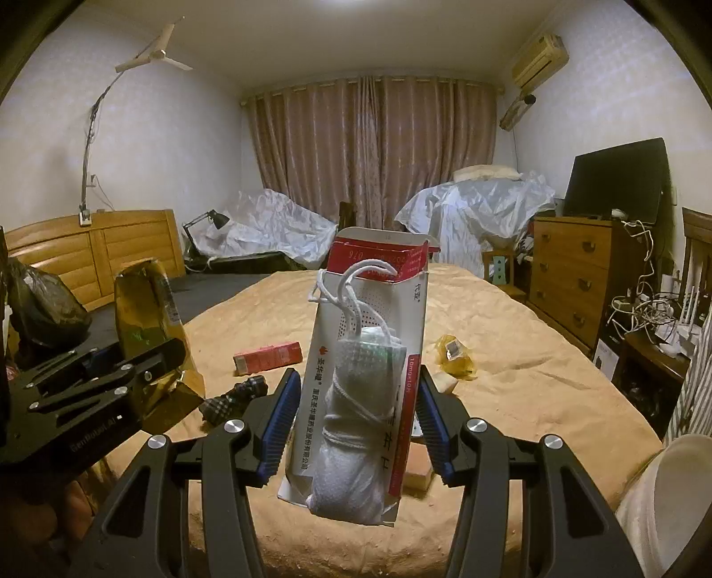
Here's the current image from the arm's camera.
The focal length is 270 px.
Okay, the spot at pixel x=232, y=250 versus the pale block at x=445, y=383: which one's closer to the camera?
(A) the pale block at x=445, y=383 (B) the spot at pixel x=232, y=250
(A)
Please compare the dark knobbly cylinder at x=236, y=396 and the spot at pixel x=247, y=181 and say which is nearer to the camera.
(A) the spot at pixel x=247, y=181 (B) the dark knobbly cylinder at x=236, y=396
(B)
how far is it the pale block at x=445, y=383 to the dark knobbly cylinder at x=236, y=396
(A) 16.4 cm (B) 29.9 cm (C) 9.0 cm (D) 4.9 cm
(B)
closest to cam between the spot at pixel x=345, y=277 and the spot at pixel x=279, y=363?
(A) the spot at pixel x=345, y=277 (B) the spot at pixel x=279, y=363
(A)
depth from camera for the spot at pixel x=135, y=331
(A) 7.6 cm (B) 4.8 cm (C) 3.0 cm (D) 12.0 cm
(D)
hey which is further back, the spot at pixel x=208, y=241 or the spot at pixel x=268, y=283
(A) the spot at pixel x=268, y=283 (B) the spot at pixel x=208, y=241
(B)
